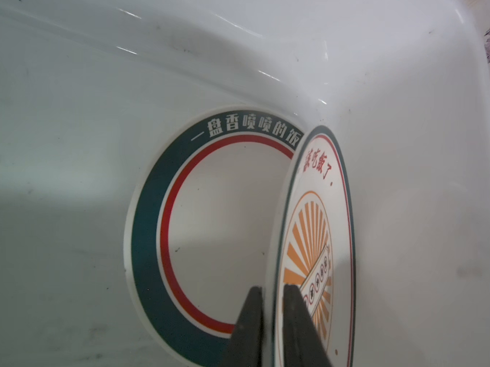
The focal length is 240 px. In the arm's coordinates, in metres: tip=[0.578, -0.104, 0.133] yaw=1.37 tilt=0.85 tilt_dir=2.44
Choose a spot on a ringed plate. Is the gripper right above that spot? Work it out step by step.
Ringed plate: pixel (147, 231)
Where the gripper would land: (202, 264)
Gap right in the picture ≈ -0.043 m
Gap up in the picture ≈ 0.024 m
Picture right, in the arm's axes = (cos(yaw), sin(yaw)) = (cos(1.37), sin(1.37)) = (0.199, 0.980)
Picture up, in the arm's axes = (-sin(yaw), cos(yaw)) = (-0.980, 0.199)
Move = gap right * picture right + gap up * picture up = -0.043 * (0.199, 0.980) + 0.024 * (-0.980, 0.199) = (-0.032, -0.037) m
New position = tip + move = (0.578, -0.104) + (-0.032, -0.037) = (0.546, -0.141) m
Length of the move = sqrt((-0.032)^2 + (-0.037)^2) = 0.049 m
Lined up (within 0.02 m)? 0.049 >= 0.02, so no
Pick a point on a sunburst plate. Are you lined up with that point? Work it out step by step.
Sunburst plate: pixel (312, 231)
Where the gripper would land: (202, 264)
Gap right in the picture ≈ 0.043 m
Gap up in the picture ≈ 0.023 m
Picture right, in the arm's axes = (cos(yaw), sin(yaw)) = (cos(1.37), sin(1.37)) = (0.199, 0.980)
Picture up, in the arm's axes = (-sin(yaw), cos(yaw)) = (-0.980, 0.199)
Move = gap right * picture right + gap up * picture up = 0.043 * (0.199, 0.980) + 0.023 * (-0.980, 0.199) = (-0.014, 0.047) m
New position = tip + move = (0.578, -0.104) + (-0.014, 0.047) = (0.564, -0.057) m
Length of the move = sqrt((-0.014)^2 + 0.047^2) = 0.049 m
Lined up (within 0.02 m)? 0.049 >= 0.02, so no
